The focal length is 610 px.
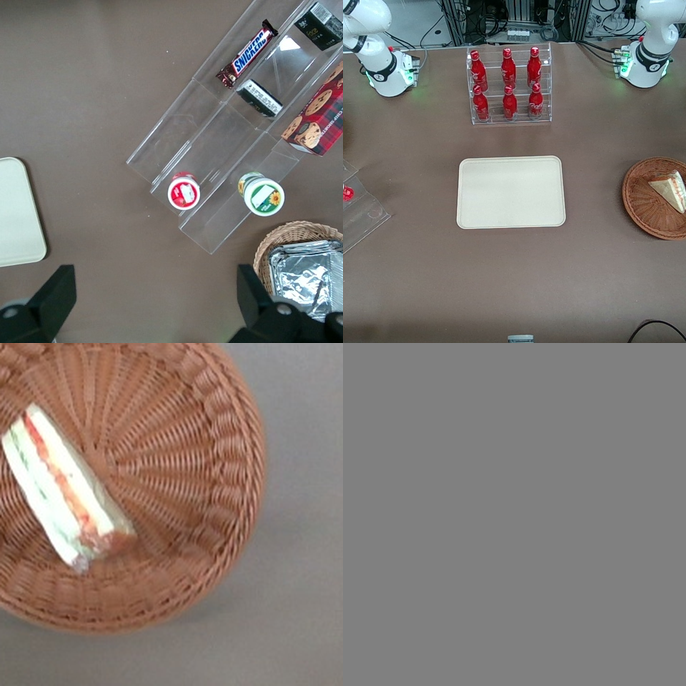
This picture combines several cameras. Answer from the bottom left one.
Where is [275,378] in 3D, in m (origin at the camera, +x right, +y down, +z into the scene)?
(0.094, -0.124, 0.572)

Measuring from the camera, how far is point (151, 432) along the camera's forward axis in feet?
1.840

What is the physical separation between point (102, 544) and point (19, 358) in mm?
191

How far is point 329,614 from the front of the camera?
0.622m

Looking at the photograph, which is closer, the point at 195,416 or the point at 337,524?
the point at 195,416

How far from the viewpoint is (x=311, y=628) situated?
0.624 meters

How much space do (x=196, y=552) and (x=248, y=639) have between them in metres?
0.119

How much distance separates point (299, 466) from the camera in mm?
590

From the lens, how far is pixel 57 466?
1.637 feet

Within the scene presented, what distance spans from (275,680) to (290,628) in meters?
0.059

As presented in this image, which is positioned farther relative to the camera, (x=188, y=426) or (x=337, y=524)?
(x=337, y=524)

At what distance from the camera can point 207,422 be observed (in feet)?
1.847

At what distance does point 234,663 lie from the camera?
625mm

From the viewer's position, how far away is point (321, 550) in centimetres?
60.8

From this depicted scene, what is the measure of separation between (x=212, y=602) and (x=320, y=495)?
147mm

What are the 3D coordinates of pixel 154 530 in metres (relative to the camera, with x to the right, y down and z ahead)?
(-0.017, 0.015, 0.579)

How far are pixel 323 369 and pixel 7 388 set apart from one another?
0.942 ft

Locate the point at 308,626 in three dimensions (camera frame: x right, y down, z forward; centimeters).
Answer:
(13.8, 11.4, 62.4)

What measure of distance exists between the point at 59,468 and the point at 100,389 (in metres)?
0.097

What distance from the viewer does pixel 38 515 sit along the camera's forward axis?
48.5 centimetres
